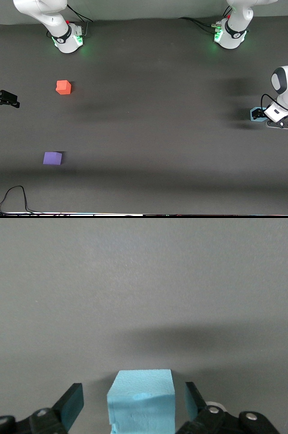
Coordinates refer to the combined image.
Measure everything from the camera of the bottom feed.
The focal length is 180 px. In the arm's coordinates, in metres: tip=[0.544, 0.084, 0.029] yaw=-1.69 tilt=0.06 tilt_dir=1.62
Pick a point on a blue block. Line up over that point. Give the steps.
Blue block: pixel (141, 398)
Spot straight below the gripper: (134, 393)
Gap right in the image: about 0.010 m
Gap up in the image: about 0.010 m (measured in the arm's xy plane; from this camera angle, the point appears below the landing spot)
Image right, in the arm's axes = (cos(yaw), sin(yaw)) = (cos(-1.69), sin(-1.69)) = (-0.119, -0.993)
Image up, in the arm's axes = (-sin(yaw), cos(yaw)) = (0.993, -0.119)
Move = gap right * image right + gap up * image up = 0.010 * (-0.119, -0.993) + 0.010 * (0.993, -0.119) = (0.009, -0.011) m
Target = tip + move = (0.544, 0.084) + (0.009, -0.011) = (0.553, 0.073) m
Length of the move = sqrt(0.009^2 + (-0.011)^2) = 0.014 m
Lined up to begin with (within 0.02 m)? 0.014 < 0.02, so yes
